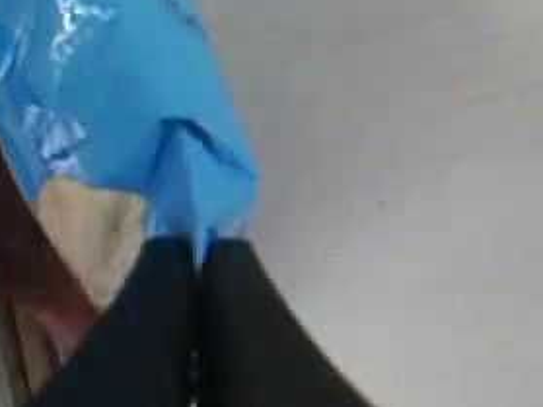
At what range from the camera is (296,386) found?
0.09m

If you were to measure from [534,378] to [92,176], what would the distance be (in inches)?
5.49

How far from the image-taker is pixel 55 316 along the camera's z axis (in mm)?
251

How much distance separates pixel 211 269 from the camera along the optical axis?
0.11 meters

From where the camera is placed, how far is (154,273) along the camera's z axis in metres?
0.10

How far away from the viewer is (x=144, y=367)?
3.41 inches

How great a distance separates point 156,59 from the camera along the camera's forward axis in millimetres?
124

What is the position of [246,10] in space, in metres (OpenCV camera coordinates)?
(-0.006, -0.048, 0.237)

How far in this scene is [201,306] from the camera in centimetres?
10.2

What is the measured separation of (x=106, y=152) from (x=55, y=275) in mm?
126

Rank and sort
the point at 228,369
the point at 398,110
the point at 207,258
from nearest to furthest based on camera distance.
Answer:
the point at 228,369
the point at 207,258
the point at 398,110

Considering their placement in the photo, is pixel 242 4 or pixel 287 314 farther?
pixel 242 4

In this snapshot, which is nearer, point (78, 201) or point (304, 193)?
point (78, 201)

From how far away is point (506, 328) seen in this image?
0.760 ft

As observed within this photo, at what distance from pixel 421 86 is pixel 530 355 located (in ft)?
0.21

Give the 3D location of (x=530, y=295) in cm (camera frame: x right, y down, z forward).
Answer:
(5.7, 2.0, 22.9)

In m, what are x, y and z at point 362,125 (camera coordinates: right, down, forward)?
(0.022, -0.019, 0.233)

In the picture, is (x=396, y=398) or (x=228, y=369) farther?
(x=396, y=398)

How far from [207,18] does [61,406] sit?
0.17 metres

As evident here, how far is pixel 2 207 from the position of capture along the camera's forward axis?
0.25 meters

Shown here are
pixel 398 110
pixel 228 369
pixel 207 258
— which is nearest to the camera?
pixel 228 369

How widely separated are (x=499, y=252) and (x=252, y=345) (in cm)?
14.7
